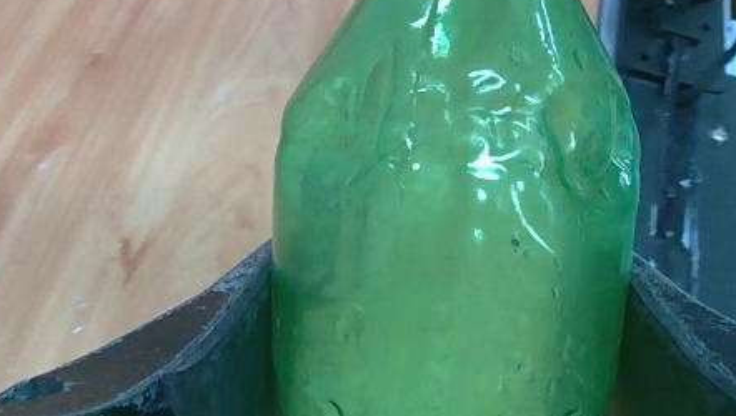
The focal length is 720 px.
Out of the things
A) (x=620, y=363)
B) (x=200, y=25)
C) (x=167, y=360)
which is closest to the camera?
(x=167, y=360)

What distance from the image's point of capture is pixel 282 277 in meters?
0.111

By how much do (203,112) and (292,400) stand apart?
28.5cm

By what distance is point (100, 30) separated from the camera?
391 mm

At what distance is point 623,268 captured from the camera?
10.6 cm

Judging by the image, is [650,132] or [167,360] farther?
[650,132]

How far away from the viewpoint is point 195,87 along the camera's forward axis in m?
0.382

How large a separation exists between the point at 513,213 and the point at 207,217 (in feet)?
0.903

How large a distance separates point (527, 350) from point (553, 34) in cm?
4.5

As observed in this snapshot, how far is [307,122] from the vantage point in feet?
0.345

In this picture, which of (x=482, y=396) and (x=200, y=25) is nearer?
(x=482, y=396)

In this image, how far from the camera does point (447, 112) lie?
0.314ft

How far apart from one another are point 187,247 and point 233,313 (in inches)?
9.85

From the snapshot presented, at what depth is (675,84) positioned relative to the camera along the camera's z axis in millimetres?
408

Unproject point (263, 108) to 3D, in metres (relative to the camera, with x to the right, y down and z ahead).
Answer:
(-0.053, -0.052, 0.381)

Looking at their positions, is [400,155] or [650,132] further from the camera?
[650,132]

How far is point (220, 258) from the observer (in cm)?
34.5

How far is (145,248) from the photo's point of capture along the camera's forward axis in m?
0.343

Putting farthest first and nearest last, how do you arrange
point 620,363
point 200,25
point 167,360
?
point 200,25, point 620,363, point 167,360

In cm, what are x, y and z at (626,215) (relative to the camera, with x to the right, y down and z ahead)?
(3.9, 0.1, 10.5)

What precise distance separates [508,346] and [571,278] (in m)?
0.013

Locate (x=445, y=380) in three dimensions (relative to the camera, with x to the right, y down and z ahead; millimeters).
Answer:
(11, 23, 98)
